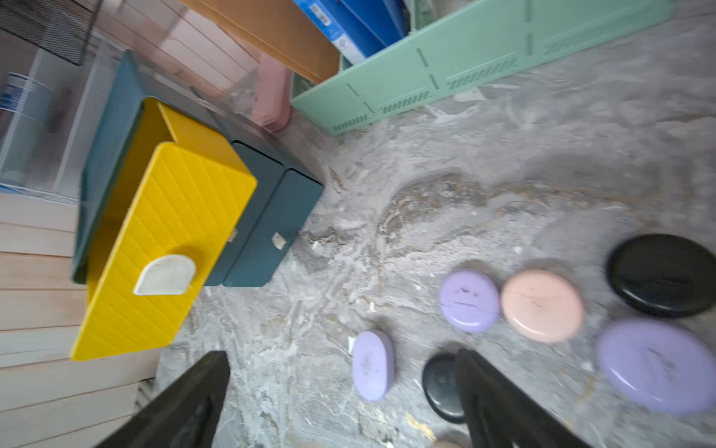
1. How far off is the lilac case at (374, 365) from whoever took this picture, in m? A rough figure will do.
0.24m
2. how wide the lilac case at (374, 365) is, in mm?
44mm
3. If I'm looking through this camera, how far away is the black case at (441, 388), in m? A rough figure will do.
0.21m
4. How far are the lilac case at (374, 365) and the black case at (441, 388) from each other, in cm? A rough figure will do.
6cm
